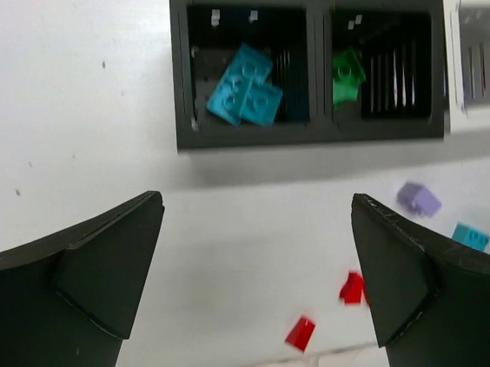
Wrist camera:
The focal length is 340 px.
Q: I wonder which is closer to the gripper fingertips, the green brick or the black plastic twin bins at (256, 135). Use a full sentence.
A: Checking the green brick against the black plastic twin bins, the one nearer my gripper is the black plastic twin bins.
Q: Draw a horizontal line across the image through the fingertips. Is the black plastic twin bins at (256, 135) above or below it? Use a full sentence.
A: In the image, the black plastic twin bins at (256, 135) is above the fingertips.
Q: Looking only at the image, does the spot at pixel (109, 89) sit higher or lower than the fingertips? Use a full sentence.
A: In the image, the spot at pixel (109, 89) appears higher than the fingertips.
